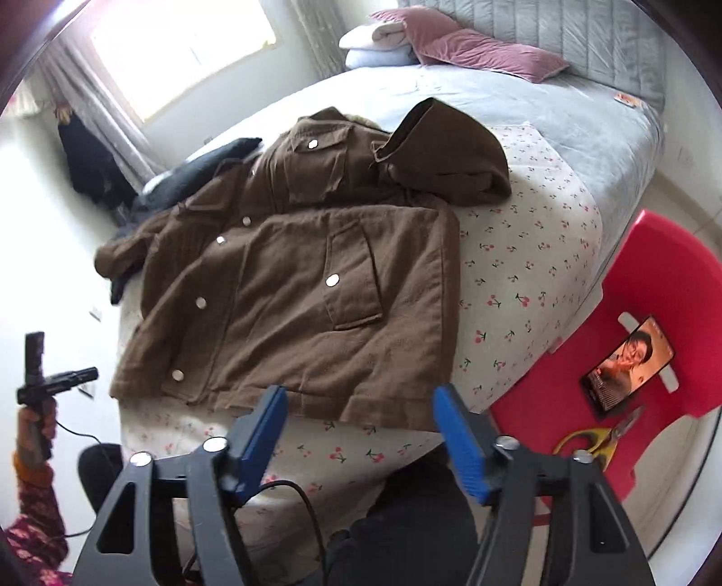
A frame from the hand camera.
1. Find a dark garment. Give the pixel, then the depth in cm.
(203, 171), 61.7 centimetres
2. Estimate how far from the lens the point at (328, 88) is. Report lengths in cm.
101.2
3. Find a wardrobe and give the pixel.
wardrobe not visible
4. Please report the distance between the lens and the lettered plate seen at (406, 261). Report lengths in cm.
can't see any lettered plate
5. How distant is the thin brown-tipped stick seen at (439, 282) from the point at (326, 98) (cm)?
not in frame
